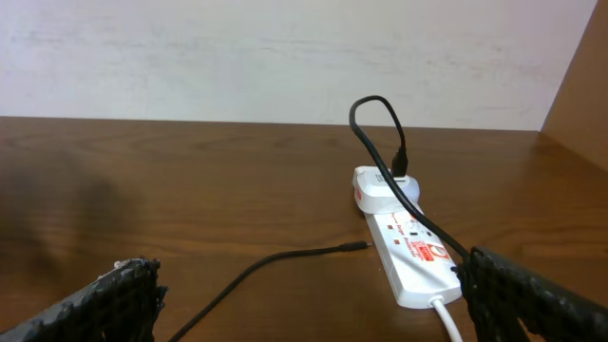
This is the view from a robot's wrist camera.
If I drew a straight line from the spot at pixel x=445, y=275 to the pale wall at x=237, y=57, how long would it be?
About 46.6 cm.
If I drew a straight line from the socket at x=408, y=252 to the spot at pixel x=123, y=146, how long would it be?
About 45.7 cm.
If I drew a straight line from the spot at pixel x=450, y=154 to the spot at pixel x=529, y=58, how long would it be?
About 25.1 cm.
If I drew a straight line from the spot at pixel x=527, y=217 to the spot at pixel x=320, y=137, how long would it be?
About 33.2 cm.
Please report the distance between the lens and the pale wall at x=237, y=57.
About 54.5 cm from the camera.
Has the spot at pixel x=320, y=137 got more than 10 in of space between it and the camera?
Yes.
